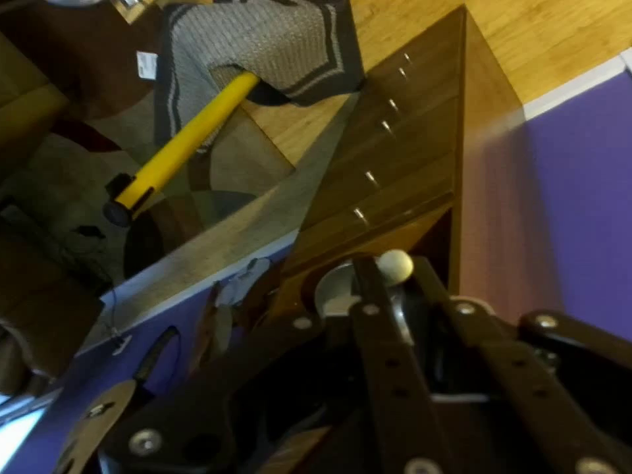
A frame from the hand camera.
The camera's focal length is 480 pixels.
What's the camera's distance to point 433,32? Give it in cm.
Roughly 151 cm.
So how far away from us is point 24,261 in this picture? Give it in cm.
229 cm.
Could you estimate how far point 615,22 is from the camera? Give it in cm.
About 149 cm from the camera.
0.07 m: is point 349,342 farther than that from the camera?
Yes
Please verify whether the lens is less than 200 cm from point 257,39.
Yes
